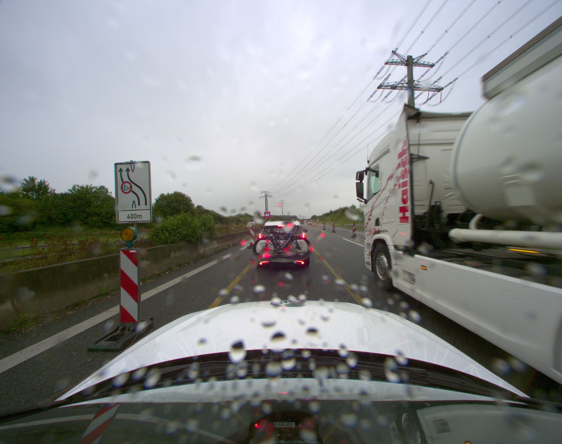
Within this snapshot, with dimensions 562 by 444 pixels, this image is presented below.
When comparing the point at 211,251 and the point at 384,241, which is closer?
the point at 384,241

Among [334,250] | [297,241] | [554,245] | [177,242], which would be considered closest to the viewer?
[554,245]

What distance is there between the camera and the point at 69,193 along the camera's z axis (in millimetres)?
47960

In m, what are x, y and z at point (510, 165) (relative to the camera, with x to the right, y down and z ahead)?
(2.12, -0.51, 1.98)

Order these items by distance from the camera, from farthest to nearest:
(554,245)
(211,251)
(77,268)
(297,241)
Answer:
(211,251), (297,241), (77,268), (554,245)

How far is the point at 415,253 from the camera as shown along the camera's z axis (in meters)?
3.58

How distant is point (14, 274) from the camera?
325 cm

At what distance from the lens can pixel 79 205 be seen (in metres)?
46.0

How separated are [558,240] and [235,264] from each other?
728 cm

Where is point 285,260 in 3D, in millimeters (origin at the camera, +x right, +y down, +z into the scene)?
(0, 1086, 5837)

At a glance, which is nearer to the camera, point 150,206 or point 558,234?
point 558,234

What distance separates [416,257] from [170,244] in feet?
24.7

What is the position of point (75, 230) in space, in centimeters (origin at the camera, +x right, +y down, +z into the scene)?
(-4370, 195, 4398)

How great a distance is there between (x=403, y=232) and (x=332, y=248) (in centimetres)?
808

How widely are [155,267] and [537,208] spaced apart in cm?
454

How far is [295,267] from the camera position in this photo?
5838mm

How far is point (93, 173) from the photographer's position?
6.67 meters

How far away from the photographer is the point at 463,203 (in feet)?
10.9

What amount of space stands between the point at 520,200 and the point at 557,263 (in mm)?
1162

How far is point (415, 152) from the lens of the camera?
11.1 ft

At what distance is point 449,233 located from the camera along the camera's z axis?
11.1 feet

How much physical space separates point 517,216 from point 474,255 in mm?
920

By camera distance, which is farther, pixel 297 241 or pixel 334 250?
pixel 334 250
